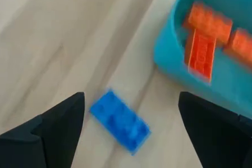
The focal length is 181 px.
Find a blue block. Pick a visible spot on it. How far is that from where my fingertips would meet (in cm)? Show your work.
Where the fingertips would meet: pixel (131, 98), depth ≈ 10.9 cm
Blue block: pixel (120, 121), depth ≈ 18.3 cm
Forward = object depth − fingertip depth = 18.3 − 10.9 = 7.4 cm
Right of the fingertips ≈ -0.5 cm
Down from the fingertips ≈ 3.6 cm
Straight-line distance = √(forward² + right² + down²) = √(7.4² + (-0.5)² + 3.6²) = 8.2 cm
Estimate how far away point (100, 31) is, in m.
0.231
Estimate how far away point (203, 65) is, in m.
0.218
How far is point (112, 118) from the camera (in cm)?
18.2
